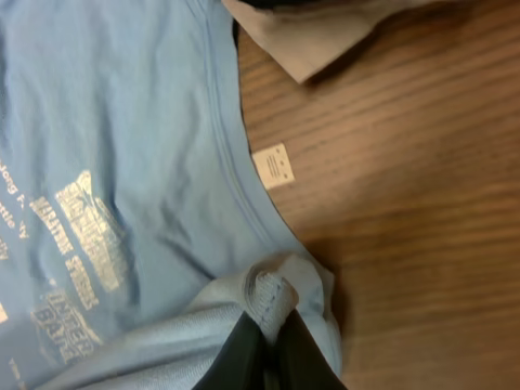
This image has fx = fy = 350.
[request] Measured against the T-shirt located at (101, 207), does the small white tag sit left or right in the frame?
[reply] right
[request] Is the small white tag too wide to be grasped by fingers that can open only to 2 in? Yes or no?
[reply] no
